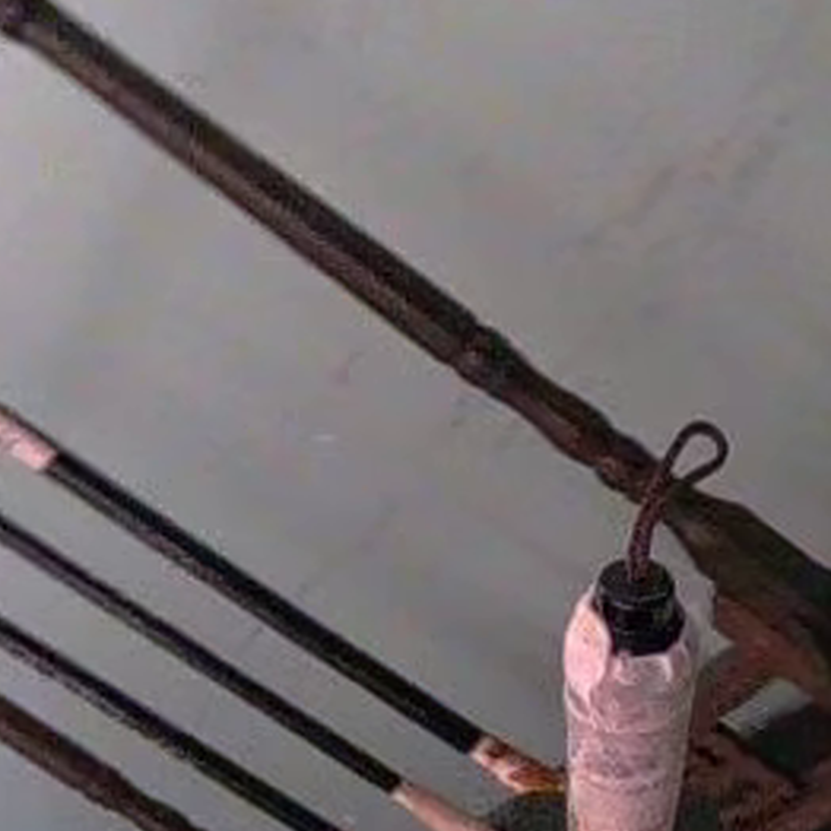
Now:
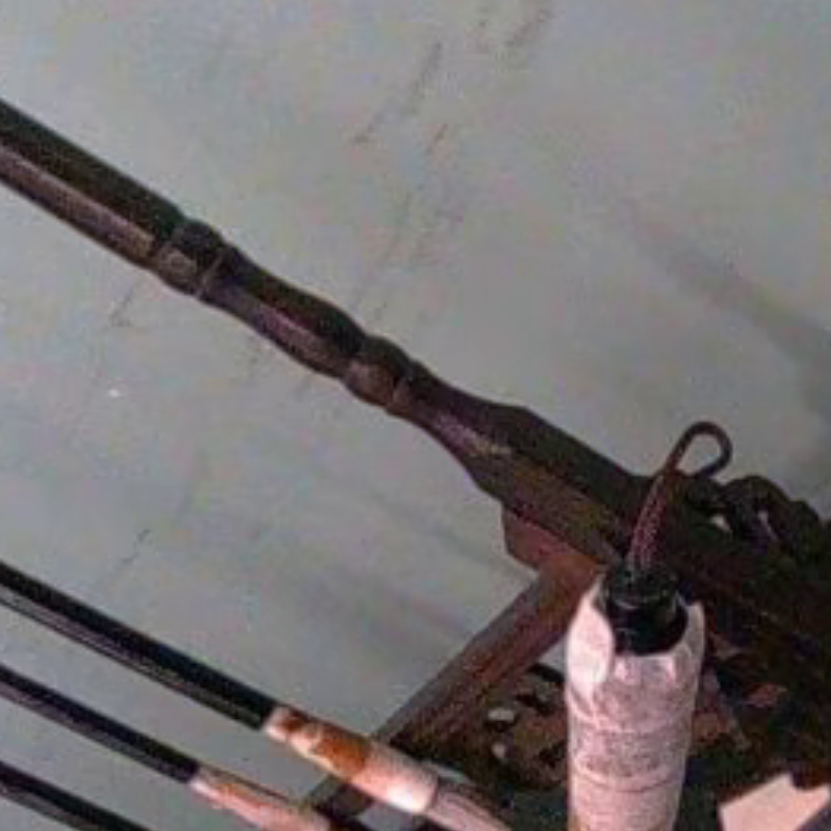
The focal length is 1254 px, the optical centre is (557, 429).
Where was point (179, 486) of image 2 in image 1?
[371, 524]
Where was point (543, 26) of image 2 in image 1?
[764, 165]
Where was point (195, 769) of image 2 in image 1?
[397, 782]
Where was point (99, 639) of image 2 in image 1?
[342, 661]
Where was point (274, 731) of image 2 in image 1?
[479, 757]
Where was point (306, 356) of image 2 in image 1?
[568, 446]
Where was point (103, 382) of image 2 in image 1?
[320, 426]
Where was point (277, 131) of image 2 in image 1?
[515, 230]
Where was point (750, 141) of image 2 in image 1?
out of view
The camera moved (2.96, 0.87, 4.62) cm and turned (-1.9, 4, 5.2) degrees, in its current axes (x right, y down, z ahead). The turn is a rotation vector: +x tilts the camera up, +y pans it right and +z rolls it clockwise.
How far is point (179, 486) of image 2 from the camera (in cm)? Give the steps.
Match in image 1: (371, 524)
Lens distortion: small
With the camera's turn undone = (371, 524) rotated by (1.9, -4, -5.2) degrees = (289, 504)
Parallax in x = 289 - 179 = 110 px
Pixels from centre = 289 - 557 = -268 px
Depth = (focal length * move right - pixels from centre * move ahead) / parallax = (1254 * 2.96 - (-268) * 4.62) / 110 = (3711.84 - (-1238.16)) / 110 = 4950 / 110 = 45.0 cm
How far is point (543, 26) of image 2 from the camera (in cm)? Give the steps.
Match in image 1: (764, 165)
Lens distortion: small
With the camera's turn undone = (764, 165) rotated by (1.9, -4, -5.2) degrees = (650, 110)
Parallax in x = 650 - 543 = 107 px
Pixels from centre = 650 - 557 = 93 px
Depth = (focal length * move right - pixels from centre * move ahead) / parallax = (1254 * 2.96 - 93 * 4.62) / 107 = (3711.84 - 429.66) / 107 = 3282.18 / 107 = 30.7 cm
